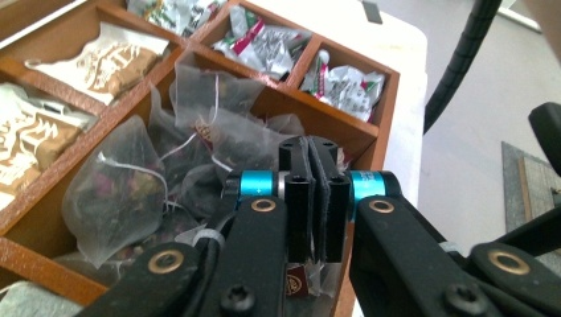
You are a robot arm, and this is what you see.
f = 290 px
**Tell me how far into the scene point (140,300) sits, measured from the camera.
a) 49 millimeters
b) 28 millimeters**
a

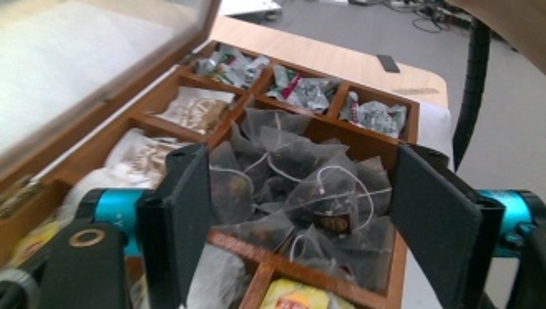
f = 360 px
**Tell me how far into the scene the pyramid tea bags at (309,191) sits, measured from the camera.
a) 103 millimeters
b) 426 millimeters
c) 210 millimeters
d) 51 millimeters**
c

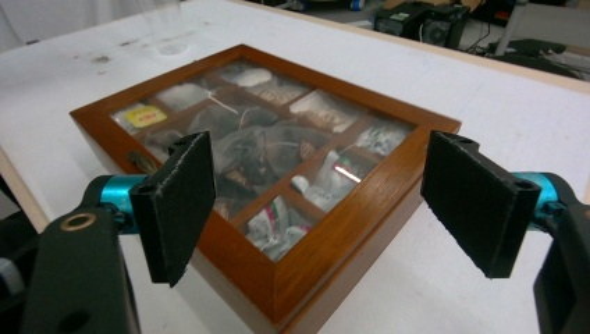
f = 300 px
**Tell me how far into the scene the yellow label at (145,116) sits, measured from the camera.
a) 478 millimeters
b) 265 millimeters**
b

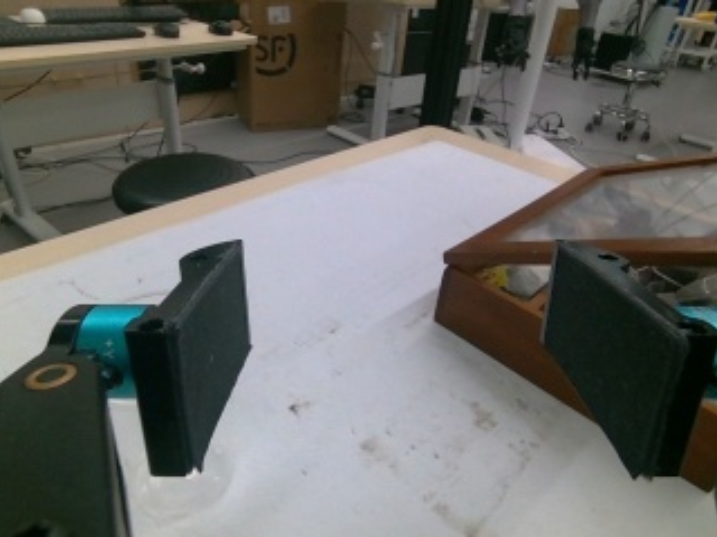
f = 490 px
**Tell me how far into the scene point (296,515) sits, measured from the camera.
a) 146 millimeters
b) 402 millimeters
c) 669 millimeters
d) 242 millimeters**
d

